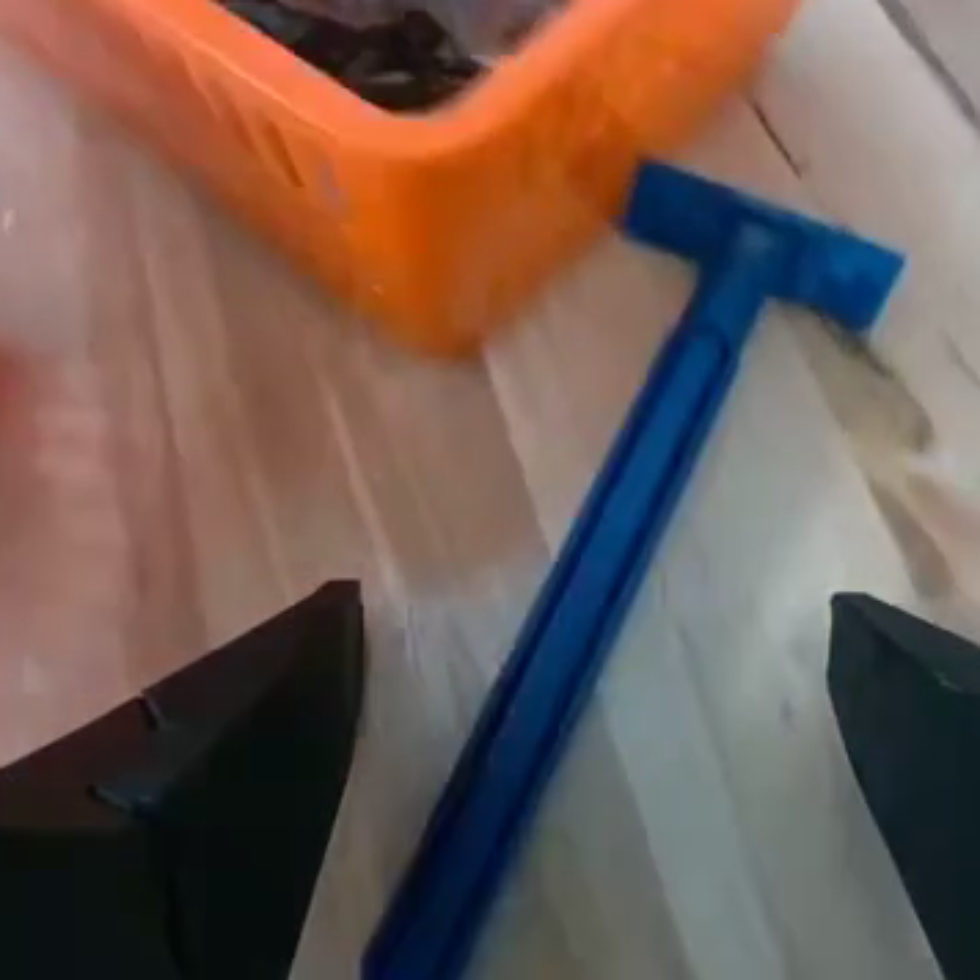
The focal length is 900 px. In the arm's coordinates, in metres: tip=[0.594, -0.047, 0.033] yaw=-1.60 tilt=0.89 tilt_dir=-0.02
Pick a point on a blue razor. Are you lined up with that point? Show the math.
Blue razor: pixel (640, 513)
Going straight down, the gripper lands at: (602, 647)
Offset right in the picture ≈ 0.005 m
Offset up in the picture ≈ 0.012 m
Picture right, in the arm's axes = (cos(yaw), sin(yaw)) = (cos(-1.60), sin(-1.60)) = (-0.029, -1.000)
Picture up, in the arm's axes = (-sin(yaw), cos(yaw)) = (1.000, -0.029)
Move = offset right × picture right + offset up × picture up = 0.005 × (-0.029, -1.000) + 0.012 × (1.000, -0.029) = (0.012, -0.005) m
New position = tip + move = (0.594, -0.047) + (0.012, -0.005) = (0.606, -0.052) m
Length of the move = √(0.012² + (-0.005)²) = 0.013 m
Lined up (within 0.02 m)? 0.013 < 0.02, so yes
